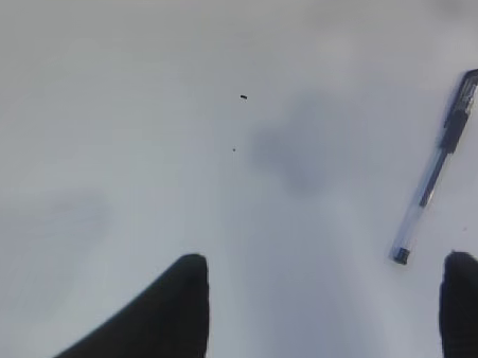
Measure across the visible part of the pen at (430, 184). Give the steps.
Physical size ≈ 14.8 cm
Edges: (399, 263), (476, 69)
Apparent size = √((476 − 399)² + (263 − 69)²) = 209 px
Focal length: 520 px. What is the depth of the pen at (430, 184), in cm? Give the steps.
Depth = focal length × physical size / apparent size = 520 × 14.8 / 209 = 36.8 cm
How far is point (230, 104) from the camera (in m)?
0.336
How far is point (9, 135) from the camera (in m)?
0.306
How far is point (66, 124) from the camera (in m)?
0.314
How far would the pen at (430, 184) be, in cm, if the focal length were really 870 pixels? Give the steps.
Depth = focal length × physical size / apparent size = 870 × 14.8 / 209 = 61.6 cm
